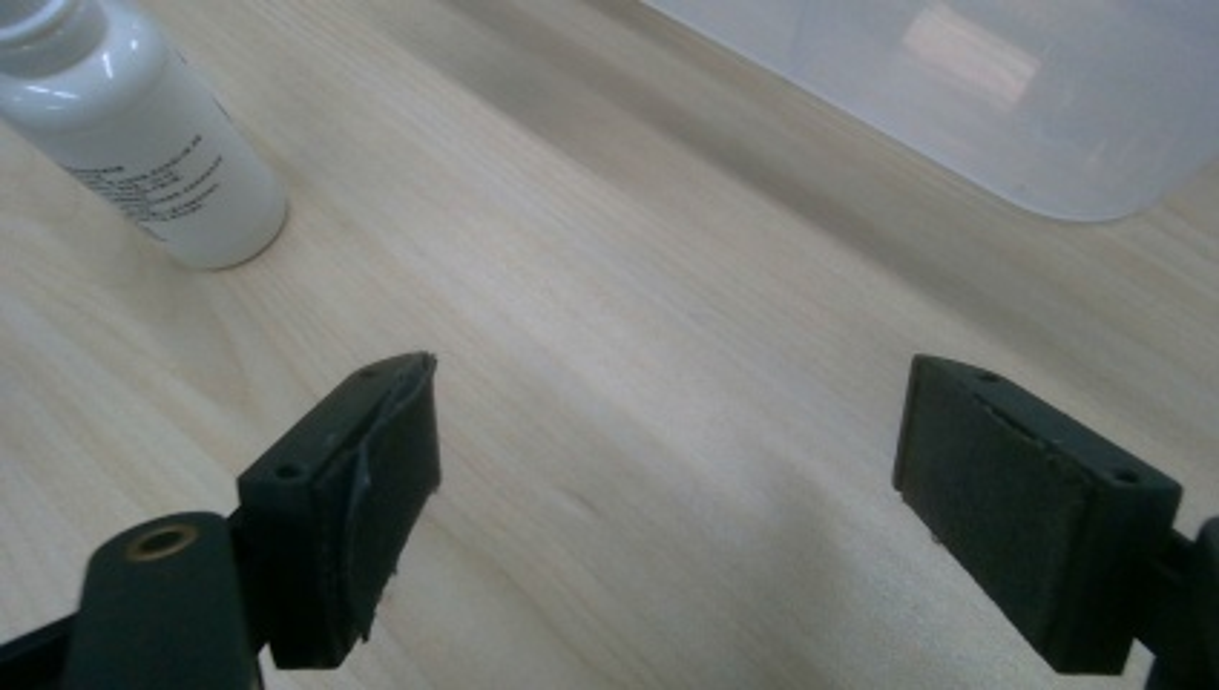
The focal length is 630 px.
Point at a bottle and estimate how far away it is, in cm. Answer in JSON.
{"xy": [159, 136], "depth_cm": 11.7}
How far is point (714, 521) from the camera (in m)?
0.124
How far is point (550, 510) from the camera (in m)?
0.126
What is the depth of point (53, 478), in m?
0.132
